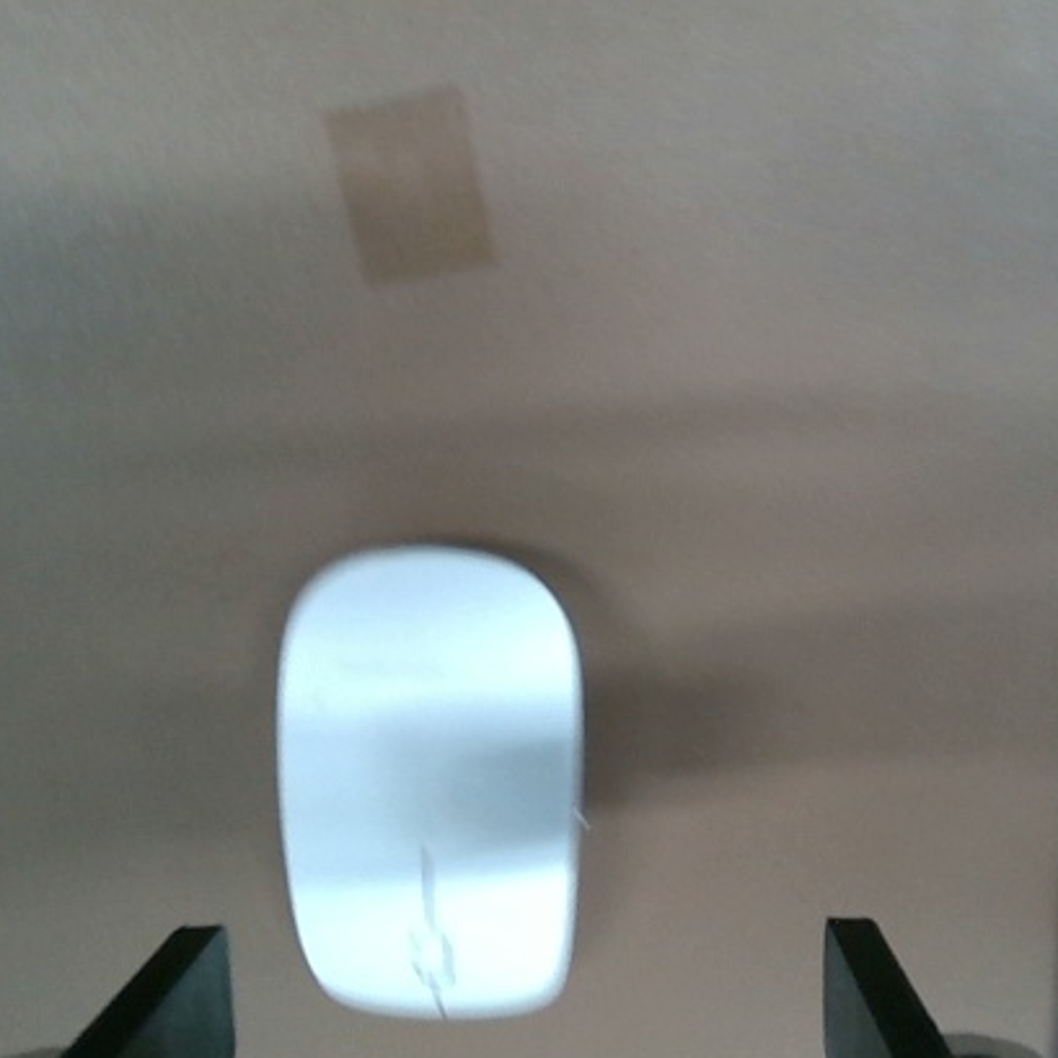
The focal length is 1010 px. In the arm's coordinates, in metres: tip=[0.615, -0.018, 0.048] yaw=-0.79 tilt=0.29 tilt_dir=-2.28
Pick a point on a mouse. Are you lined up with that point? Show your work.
Mouse: at (433, 813)
Going straight down, the gripper lands at: (538, 790)
Offset right in the image ≈ -0.021 m
Offset up in the image ≈ -0.004 m
Image right, in the arm's axes = (cos(yaw), sin(yaw)) = (cos(-0.79), sin(-0.79)) = (0.704, -0.710)
Image up, in the arm's axes = (-sin(yaw), cos(yaw)) = (0.710, 0.704)
Move = offset right × image right + offset up × image up = -0.021 × (0.704, -0.710) + (-0.004) × (0.710, 0.704) = (-0.018, 0.012) m
New position = tip + move = (0.615, -0.018) + (-0.018, 0.012) = (0.597, -0.006) m
Distance to move = √((-0.018)² + 0.012²) = 0.022 m
Lined up (within 0.02 m)? 0.022 ≥ 0.02, so no
